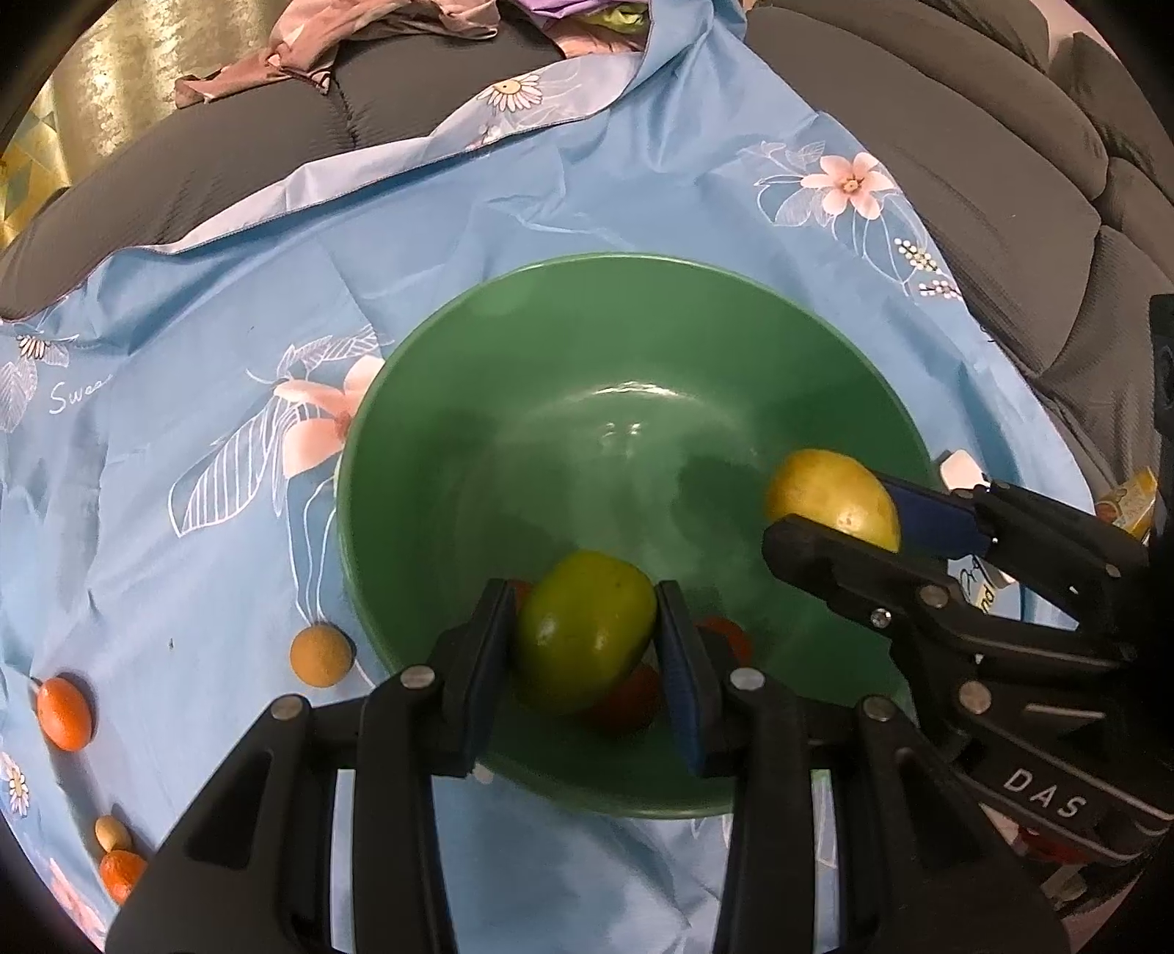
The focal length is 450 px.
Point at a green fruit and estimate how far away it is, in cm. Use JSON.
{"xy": [585, 624], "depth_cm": 9.6}
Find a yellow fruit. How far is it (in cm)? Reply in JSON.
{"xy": [829, 488], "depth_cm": 10.5}
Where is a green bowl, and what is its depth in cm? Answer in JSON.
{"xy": [617, 405], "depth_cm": 21.8}
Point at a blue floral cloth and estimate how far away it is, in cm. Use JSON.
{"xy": [719, 153], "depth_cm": 42.1}
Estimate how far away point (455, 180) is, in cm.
35.7
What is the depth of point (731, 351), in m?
0.201
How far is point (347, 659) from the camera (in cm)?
15.1
